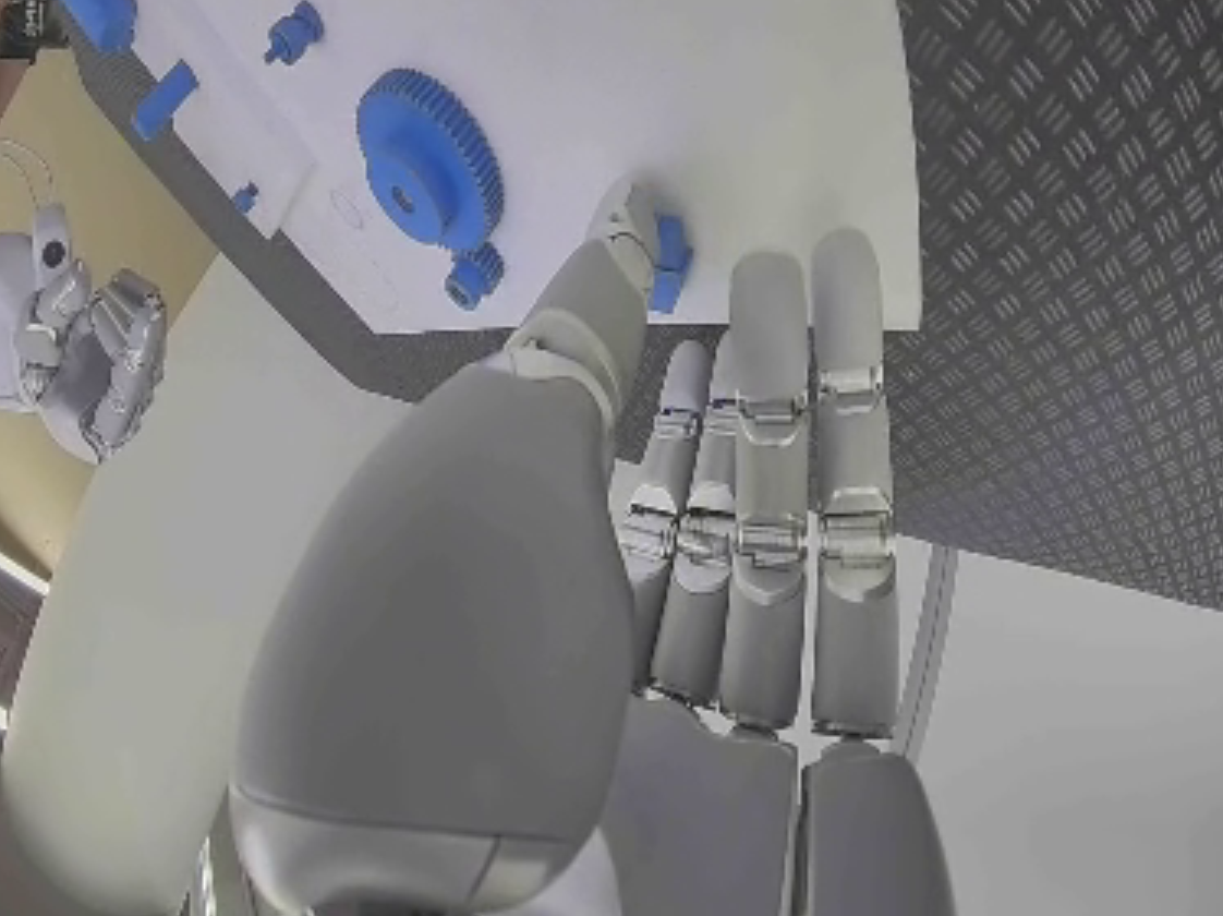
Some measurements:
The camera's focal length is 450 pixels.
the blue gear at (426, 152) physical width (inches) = 2
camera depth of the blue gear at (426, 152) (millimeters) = 126
